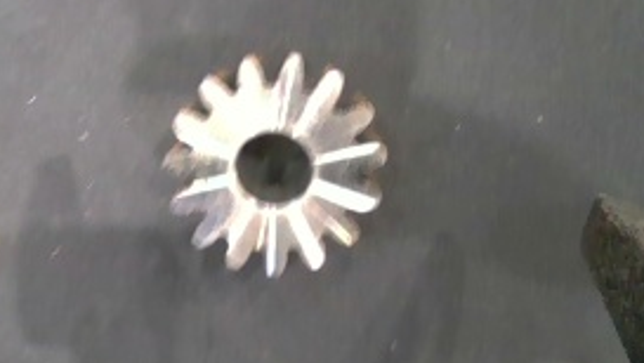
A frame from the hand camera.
### So how far away from us is the spot at column 29, row 288 in this picture? Answer in centimetres.
About 17.6 cm from the camera.

### Which is farther from the spot the photo was taken from, the spot at column 140, row 309 or the spot at column 239, row 116?
That's the spot at column 140, row 309.

### Check whether the distance from the camera to the spot at column 319, row 225 is below 7 cm. Write 1 for yes and 0 for no.
0

### What distance is the spot at column 411, row 298 from the camera at? Answer in centimetres.
Maybe 17.8 cm.

### For this image, is the spot at column 385, row 168 less than 30 cm away from the camera? Write 1 for yes and 0 for no.
1

### If you measured straight from the spot at column 616, row 109 to the spot at column 411, row 298 with a ruler, what would you get? Answer in centimetres.
Somewhere around 5.8 cm.

